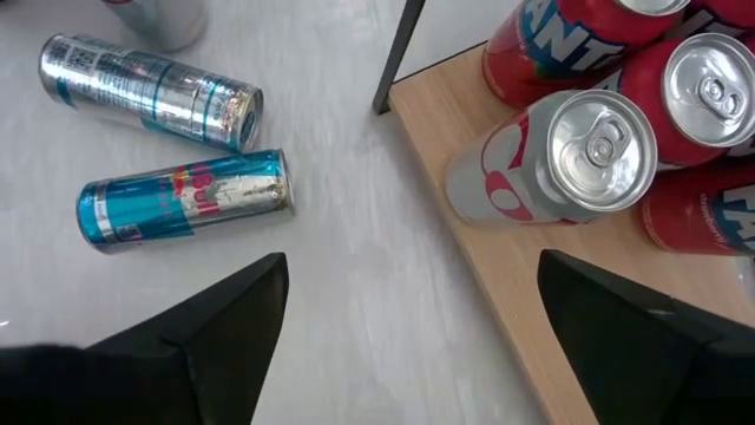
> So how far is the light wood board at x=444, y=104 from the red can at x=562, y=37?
About 99 millimetres.
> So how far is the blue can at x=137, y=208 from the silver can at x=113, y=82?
About 85 millimetres.
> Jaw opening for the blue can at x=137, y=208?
About 47 millimetres.
